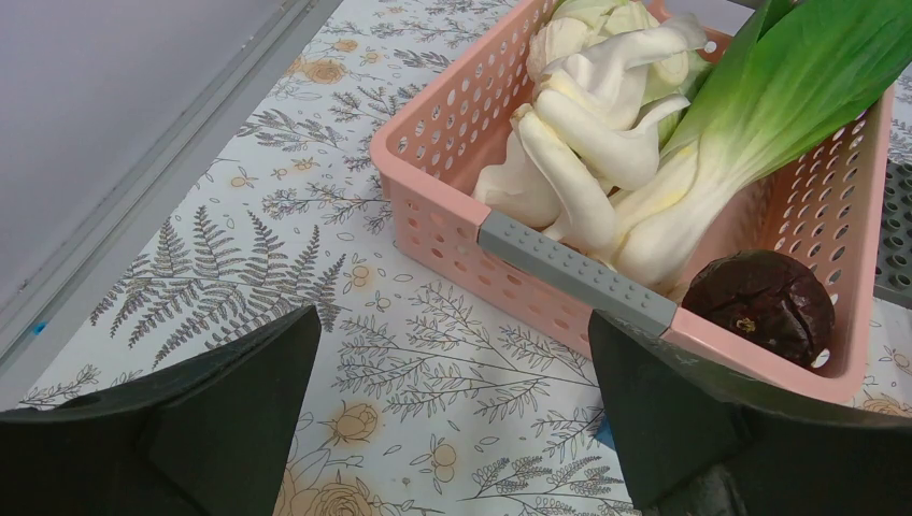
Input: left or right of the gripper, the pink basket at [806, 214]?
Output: Right.
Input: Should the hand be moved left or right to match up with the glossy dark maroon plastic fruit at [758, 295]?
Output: Right.
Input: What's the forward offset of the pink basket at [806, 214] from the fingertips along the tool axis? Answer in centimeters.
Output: ~10.3 cm.
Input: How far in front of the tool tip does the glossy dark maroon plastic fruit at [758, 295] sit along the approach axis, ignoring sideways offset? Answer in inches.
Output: ~0.8 in.
